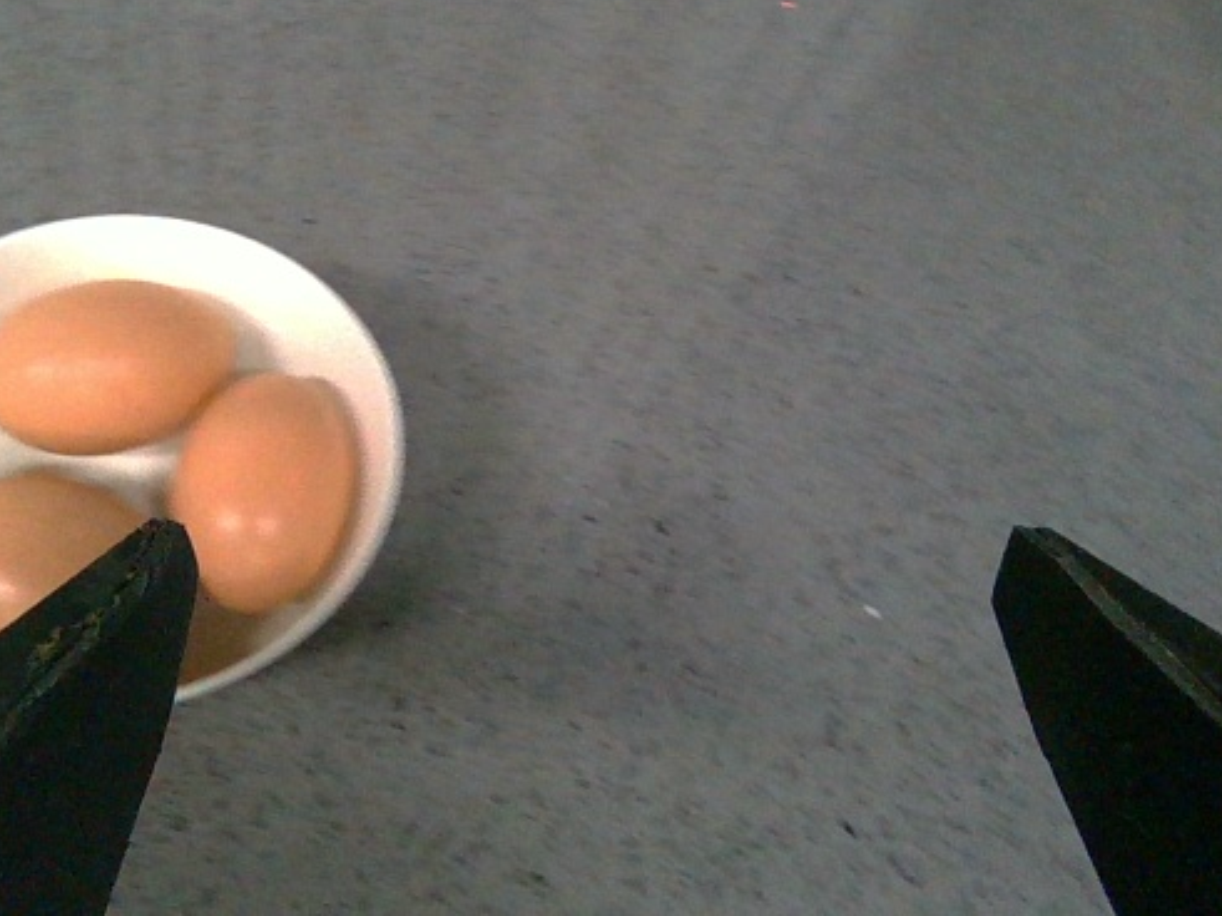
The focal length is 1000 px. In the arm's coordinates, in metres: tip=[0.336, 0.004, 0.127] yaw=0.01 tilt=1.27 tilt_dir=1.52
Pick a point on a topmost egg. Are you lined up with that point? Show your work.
Topmost egg: at (100, 367)
Spot straight below the gripper: (390, 902)
Offset right in the picture ≈ -0.080 m
Offset up in the picture ≈ 0.093 m
Picture right, in the arm's axes = (cos(yaw), sin(yaw)) = (cos(0.01), sin(0.01)) = (1.000, 0.010)
Picture up, in the arm's axes = (-sin(yaw), cos(yaw)) = (-0.010, 1.000)
Move = offset right · picture right + offset up · picture up = -0.080 · (1.000, 0.010) + 0.093 · (-0.010, 1.000) = (-0.081, 0.092) m
New position = tip + move = (0.336, 0.004) + (-0.081, 0.092) = (0.255, 0.096) m
Length of the move = √((-0.081)² + 0.092²) = 0.123 m
Lined up (within 0.02 m)? 0.123 ≥ 0.02, so no
